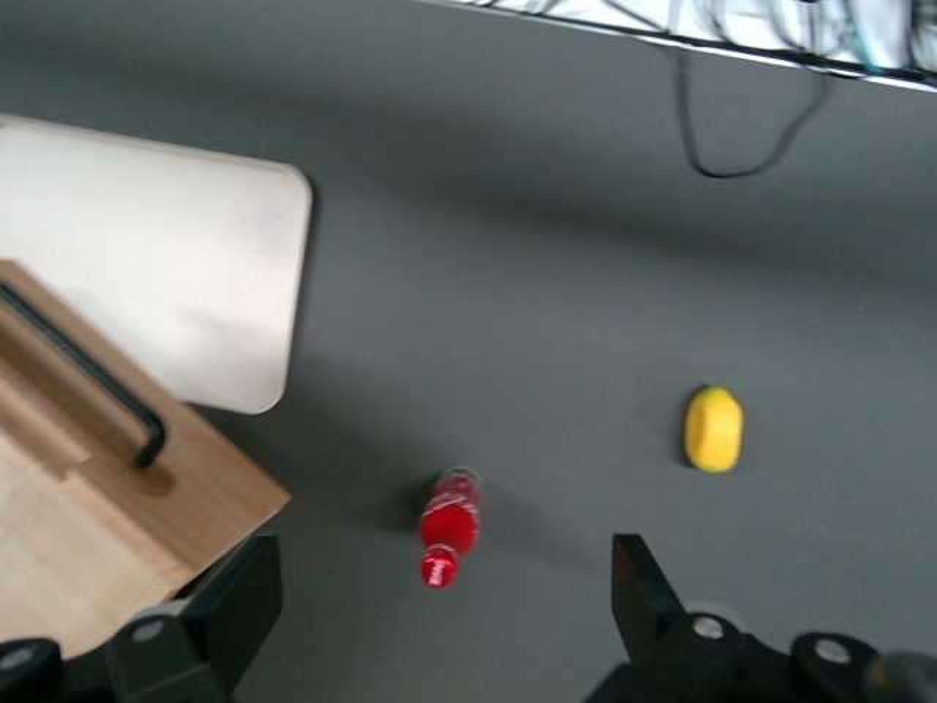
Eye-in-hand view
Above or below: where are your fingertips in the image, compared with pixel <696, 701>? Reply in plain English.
The fingertips appear above pixel <696, 701> in the image.
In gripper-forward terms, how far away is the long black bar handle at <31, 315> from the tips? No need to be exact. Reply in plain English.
Projected onto the approach axis, the distance from the fingertips to the long black bar handle at <31, 315> comes to 225 mm.
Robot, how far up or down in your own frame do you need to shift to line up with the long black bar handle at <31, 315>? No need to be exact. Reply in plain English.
In tool coordinates, the vertical delta from the gripper's pointing axis to the long black bar handle at <31, 315> is 49 mm up.
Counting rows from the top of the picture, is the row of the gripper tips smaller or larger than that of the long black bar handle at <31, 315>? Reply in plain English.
The row number is larger for the gripper tips.
